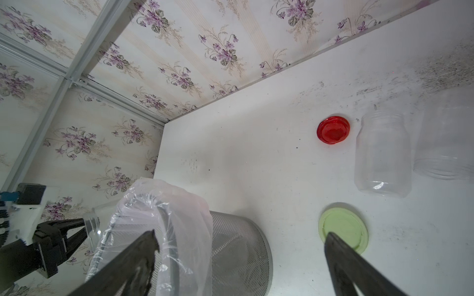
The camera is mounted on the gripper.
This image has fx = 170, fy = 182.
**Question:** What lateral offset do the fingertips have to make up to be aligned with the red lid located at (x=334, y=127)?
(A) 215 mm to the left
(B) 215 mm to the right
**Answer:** B

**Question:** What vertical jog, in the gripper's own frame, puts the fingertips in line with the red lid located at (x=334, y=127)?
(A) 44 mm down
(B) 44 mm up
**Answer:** A

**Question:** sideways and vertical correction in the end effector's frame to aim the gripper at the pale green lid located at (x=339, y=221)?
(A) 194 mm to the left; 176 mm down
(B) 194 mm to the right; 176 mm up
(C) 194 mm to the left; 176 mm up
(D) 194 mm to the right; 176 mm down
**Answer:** D

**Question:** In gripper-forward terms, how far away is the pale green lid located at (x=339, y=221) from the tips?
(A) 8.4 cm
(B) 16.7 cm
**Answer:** B

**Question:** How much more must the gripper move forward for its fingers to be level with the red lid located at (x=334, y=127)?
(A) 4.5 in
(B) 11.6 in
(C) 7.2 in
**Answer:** B

